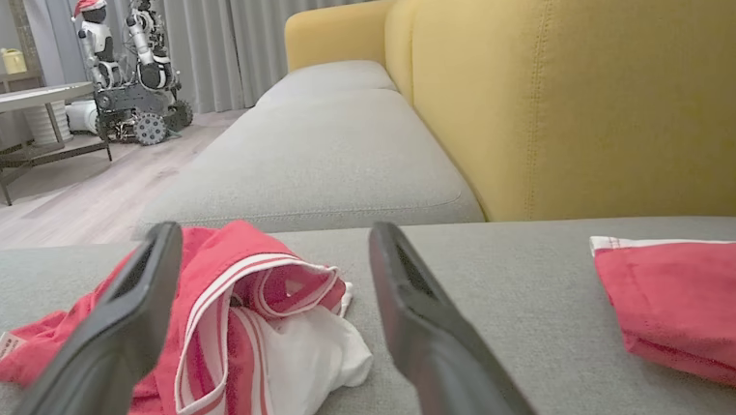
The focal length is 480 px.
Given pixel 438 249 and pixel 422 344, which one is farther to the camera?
pixel 438 249

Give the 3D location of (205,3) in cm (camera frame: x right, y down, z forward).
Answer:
(-124.0, -158.3, 348.5)

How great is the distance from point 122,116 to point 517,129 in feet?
9.626

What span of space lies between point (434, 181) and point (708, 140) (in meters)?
0.329

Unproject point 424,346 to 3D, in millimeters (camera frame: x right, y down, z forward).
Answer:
(9, 23, 82)

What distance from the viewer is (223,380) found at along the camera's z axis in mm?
228

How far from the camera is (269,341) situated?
0.279m

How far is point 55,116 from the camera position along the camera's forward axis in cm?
290.6

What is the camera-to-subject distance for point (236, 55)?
3.642 m

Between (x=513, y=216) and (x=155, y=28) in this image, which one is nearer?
(x=513, y=216)

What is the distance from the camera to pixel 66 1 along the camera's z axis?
340.2 cm

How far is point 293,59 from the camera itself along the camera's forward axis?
2.889 metres

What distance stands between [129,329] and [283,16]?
3836 millimetres

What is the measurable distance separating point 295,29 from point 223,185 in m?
2.306

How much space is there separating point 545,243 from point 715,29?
32.7 cm

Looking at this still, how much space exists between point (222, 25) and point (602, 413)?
3.816m

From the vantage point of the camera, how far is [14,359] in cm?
28.8

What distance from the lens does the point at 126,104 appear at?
291.5 centimetres

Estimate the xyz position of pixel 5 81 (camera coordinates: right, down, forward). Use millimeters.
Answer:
(-2131, -750, 2444)

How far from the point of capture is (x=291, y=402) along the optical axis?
0.875 feet

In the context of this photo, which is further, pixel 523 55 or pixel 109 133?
pixel 109 133

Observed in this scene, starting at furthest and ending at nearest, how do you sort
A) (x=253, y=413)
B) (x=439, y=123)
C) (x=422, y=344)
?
(x=439, y=123) → (x=253, y=413) → (x=422, y=344)

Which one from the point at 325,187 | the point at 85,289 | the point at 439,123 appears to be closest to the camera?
the point at 85,289
